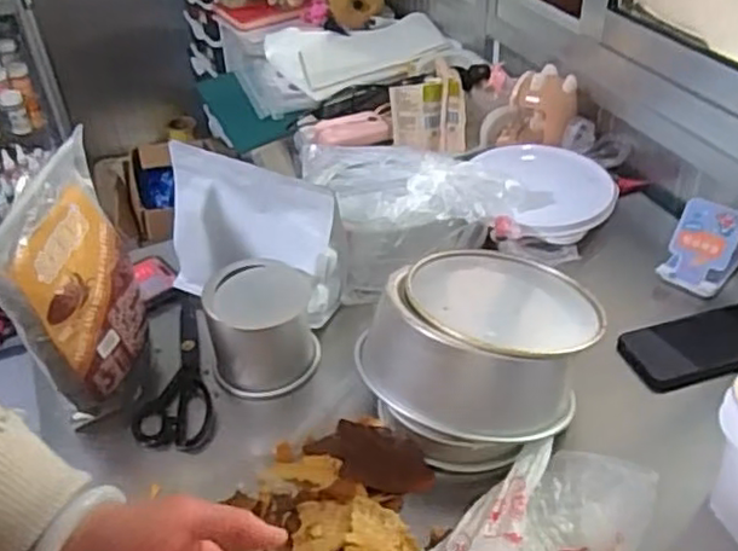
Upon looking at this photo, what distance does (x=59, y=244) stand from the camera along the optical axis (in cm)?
67.3

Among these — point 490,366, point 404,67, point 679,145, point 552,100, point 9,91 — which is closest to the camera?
point 490,366

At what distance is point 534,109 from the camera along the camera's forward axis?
107.0 cm

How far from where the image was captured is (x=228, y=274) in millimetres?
774

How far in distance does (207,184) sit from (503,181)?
0.339m

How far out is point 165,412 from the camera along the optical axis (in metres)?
0.768

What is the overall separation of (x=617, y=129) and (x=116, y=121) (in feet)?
4.591

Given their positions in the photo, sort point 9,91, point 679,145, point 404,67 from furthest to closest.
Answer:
1. point 9,91
2. point 404,67
3. point 679,145

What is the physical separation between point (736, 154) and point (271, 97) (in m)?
0.802

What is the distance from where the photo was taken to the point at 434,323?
64.9 centimetres

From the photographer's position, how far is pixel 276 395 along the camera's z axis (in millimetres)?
780

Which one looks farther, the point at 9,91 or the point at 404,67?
the point at 9,91

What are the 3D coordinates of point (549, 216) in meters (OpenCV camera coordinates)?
(0.216, -0.070, 0.917)

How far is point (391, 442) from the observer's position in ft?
2.321

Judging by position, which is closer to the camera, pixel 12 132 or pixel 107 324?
pixel 107 324

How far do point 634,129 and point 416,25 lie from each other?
22.00 inches

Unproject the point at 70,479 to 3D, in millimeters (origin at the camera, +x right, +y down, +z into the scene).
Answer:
(-176, 121, 454)

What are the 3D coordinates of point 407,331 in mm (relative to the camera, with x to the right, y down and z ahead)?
(33, 48, 657)

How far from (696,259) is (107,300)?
62.1cm

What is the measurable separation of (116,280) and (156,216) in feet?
2.567

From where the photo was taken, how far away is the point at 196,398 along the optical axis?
30.95 inches

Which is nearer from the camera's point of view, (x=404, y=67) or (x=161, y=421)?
(x=161, y=421)

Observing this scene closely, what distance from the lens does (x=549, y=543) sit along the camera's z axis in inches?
24.71
